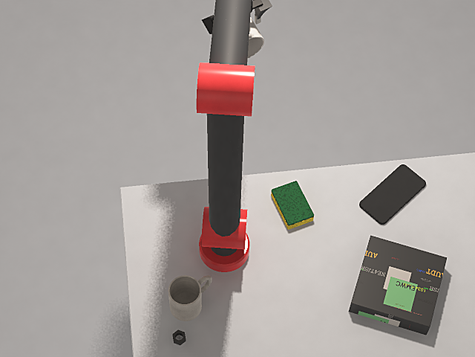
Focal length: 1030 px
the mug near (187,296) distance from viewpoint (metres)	2.19
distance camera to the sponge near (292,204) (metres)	2.28
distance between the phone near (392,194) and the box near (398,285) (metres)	0.24
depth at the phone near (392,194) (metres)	2.32
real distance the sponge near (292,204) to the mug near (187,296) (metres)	0.31
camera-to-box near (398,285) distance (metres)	2.17
